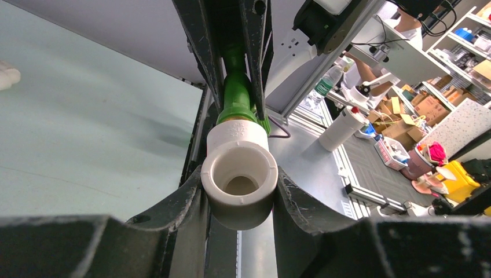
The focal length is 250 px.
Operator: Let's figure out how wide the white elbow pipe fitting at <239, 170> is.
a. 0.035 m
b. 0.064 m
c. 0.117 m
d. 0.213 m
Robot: a.
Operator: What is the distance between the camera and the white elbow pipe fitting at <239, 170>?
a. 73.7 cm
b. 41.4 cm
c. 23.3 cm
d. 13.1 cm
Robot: d.
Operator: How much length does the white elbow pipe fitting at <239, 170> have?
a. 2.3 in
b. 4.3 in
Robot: a.
